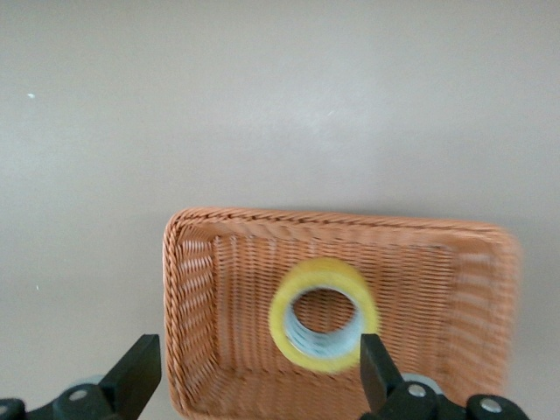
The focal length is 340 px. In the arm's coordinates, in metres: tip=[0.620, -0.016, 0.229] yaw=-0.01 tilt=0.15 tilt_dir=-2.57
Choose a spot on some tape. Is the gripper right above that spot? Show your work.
Tape: at (331, 352)
Where the gripper would land: (298, 235)
Gap right in the picture ≈ 0.036 m
Gap up in the picture ≈ -0.128 m
Picture right, in the arm's axes = (cos(yaw), sin(yaw)) = (cos(-0.01), sin(-0.01)) = (1.000, -0.010)
Picture up, in the arm's axes = (-sin(yaw), cos(yaw)) = (0.010, 1.000)
Move = gap right * picture right + gap up * picture up = 0.036 * (1.000, -0.010) + (-0.128) * (0.010, 1.000) = (0.035, -0.128) m
New position = tip + move = (0.620, -0.016) + (0.035, -0.128) = (0.655, -0.144) m
Length of the move = sqrt(0.035^2 + (-0.128)^2) = 0.133 m
Lined up (within 0.02 m)? 0.133 >= 0.02, so no
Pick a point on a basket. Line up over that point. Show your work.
Basket: at (442, 277)
Where the gripper would land: (298, 235)
Gap right in the picture ≈ 0.163 m
Gap up in the picture ≈ -0.051 m
Picture right, in the arm's axes = (cos(yaw), sin(yaw)) = (cos(-0.01), sin(-0.01)) = (1.000, -0.010)
Picture up, in the arm's axes = (-sin(yaw), cos(yaw)) = (0.010, 1.000)
Move = gap right * picture right + gap up * picture up = 0.163 * (1.000, -0.010) + (-0.051) * (0.010, 1.000) = (0.162, -0.053) m
New position = tip + move = (0.620, -0.016) + (0.162, -0.053) = (0.782, -0.069) m
Length of the move = sqrt(0.162^2 + (-0.053)^2) = 0.170 m
Lined up before the move (within 0.02 m)? 0.170 >= 0.02, so no
